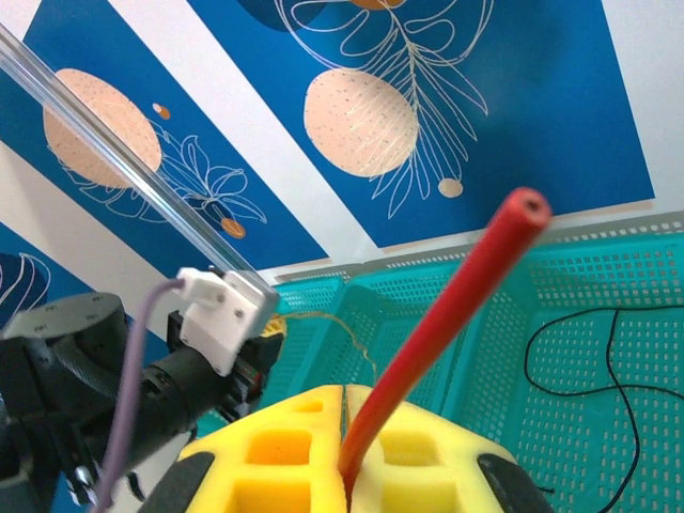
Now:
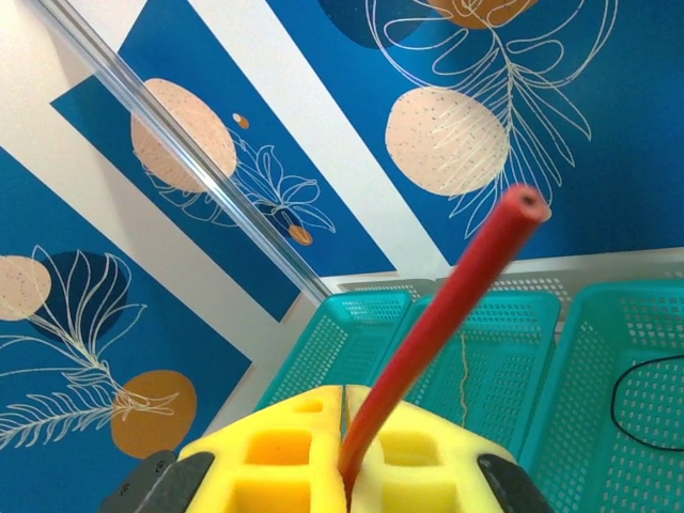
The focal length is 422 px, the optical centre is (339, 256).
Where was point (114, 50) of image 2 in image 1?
[19, 39]
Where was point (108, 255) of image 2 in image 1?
[23, 256]
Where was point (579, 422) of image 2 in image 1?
[496, 380]
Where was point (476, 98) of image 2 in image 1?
[383, 78]
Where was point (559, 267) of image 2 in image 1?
[475, 241]
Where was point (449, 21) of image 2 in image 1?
[350, 3]
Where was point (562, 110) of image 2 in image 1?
[460, 87]
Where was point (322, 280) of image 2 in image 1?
[259, 273]
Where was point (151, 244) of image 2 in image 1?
[72, 242]
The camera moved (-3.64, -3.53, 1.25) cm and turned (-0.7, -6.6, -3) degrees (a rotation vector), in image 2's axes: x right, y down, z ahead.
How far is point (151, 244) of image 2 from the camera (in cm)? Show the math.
Same point in image 1: (72, 242)
Lens distortion: small
With the camera's turn undone = (72, 242) rotated by (0.7, 6.6, 3) degrees = (137, 226)
Parallax in y = 226 − 244 = -18 px
Pixels from centre = 226 − 256 = -30 px
Depth = (focal length × move down − pixels from centre × move ahead) ÷ parallax = (422 × (-3.53) − (-30) × 1.25) ÷ (-18) = (-1489.66 − (-37.5)) ÷ (-18) = -1452.16 ÷ (-18) = 80.7 cm
